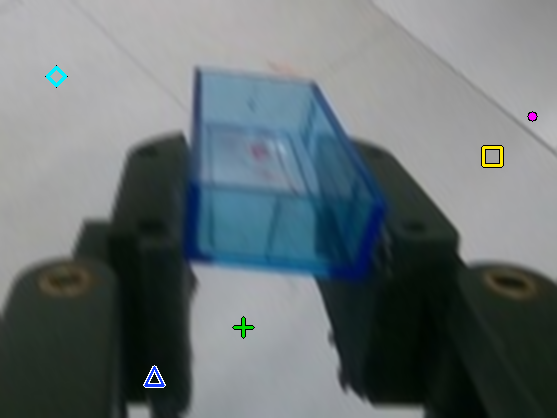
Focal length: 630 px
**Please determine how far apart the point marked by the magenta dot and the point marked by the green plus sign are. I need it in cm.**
It comes to 14.2 cm.

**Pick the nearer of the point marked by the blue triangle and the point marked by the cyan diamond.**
The point marked by the blue triangle is in front.

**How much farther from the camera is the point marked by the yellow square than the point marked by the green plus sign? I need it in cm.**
Depth difference is 5.5 cm.

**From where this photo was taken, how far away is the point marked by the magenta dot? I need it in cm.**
24.7 cm, roughly.

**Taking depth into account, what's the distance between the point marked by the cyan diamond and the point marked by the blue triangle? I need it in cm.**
Roughly 14.7 cm.

